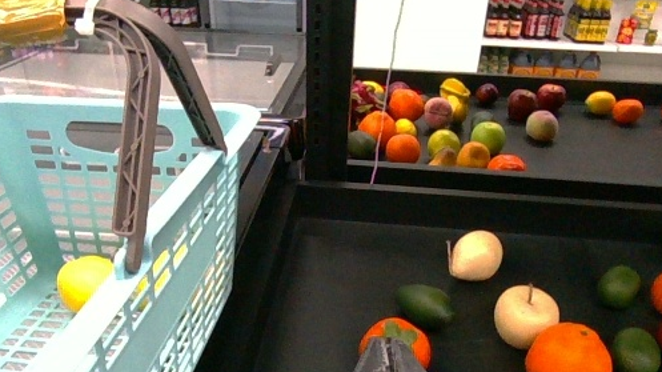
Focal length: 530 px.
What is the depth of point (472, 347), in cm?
72.6
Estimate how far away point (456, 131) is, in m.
1.40
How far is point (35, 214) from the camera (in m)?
0.54
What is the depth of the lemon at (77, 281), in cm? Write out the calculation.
True span ≈ 5.4 cm
Opposite edges: (61, 299), (101, 255)
Span in pixels = √((101 - 61)² + (299 - 255)²) = 59 px
Depth = focal length × true span / span in pixels = 530 × 5.4 / 59 = 48.5 cm
